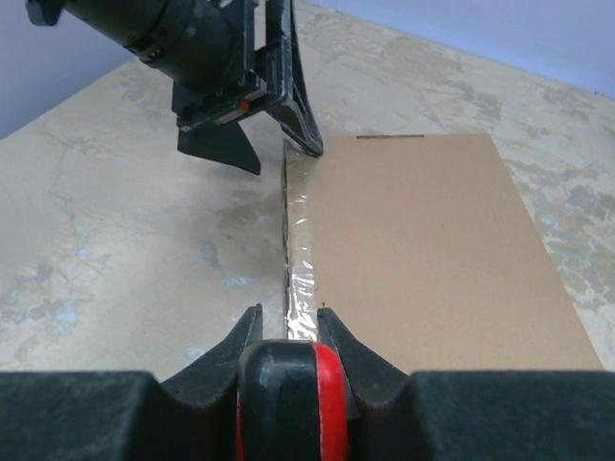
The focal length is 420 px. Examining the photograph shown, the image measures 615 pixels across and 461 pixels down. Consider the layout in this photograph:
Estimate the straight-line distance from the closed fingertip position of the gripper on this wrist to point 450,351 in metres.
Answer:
0.15

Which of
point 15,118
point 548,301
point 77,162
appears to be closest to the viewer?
point 548,301

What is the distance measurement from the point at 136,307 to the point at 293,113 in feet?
0.64

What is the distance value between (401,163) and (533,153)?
194mm

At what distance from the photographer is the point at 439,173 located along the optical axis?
34.7 cm

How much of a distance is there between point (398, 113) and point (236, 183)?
209 millimetres

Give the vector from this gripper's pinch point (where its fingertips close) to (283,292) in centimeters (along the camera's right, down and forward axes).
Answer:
(-1.4, 2.2, 19.3)

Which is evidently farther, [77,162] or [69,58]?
[69,58]

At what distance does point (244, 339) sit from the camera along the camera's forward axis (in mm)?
104

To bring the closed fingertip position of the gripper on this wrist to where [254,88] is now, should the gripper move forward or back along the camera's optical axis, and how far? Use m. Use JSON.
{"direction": "forward", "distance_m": 0.127}

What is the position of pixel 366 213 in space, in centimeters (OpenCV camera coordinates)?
(4.5, -1.3, 32.0)

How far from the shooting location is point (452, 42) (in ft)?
1.98

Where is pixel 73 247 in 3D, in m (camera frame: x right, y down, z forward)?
(-0.207, 0.015, 0.362)

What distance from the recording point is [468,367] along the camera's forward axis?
0.25 m

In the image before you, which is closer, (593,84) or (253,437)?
(253,437)

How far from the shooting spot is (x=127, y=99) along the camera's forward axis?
0.49 m

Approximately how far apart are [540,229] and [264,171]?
26.8cm

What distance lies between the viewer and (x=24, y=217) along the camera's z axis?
38.1 centimetres

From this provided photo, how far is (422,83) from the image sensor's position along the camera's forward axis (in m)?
0.52

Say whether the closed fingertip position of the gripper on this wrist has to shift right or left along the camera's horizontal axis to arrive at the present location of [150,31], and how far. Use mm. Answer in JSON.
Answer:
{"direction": "left", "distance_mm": 89}

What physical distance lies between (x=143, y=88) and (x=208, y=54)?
0.900 feet

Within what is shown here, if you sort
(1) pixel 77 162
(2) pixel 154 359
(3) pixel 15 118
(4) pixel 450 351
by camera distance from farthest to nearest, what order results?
(3) pixel 15 118 > (1) pixel 77 162 > (2) pixel 154 359 > (4) pixel 450 351

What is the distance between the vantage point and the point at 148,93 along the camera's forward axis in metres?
0.50

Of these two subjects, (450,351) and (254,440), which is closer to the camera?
(254,440)

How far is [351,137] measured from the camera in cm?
36.7

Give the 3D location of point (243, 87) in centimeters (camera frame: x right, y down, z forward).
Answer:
(-4.3, -9.5, 27.7)

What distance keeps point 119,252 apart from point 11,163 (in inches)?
7.00
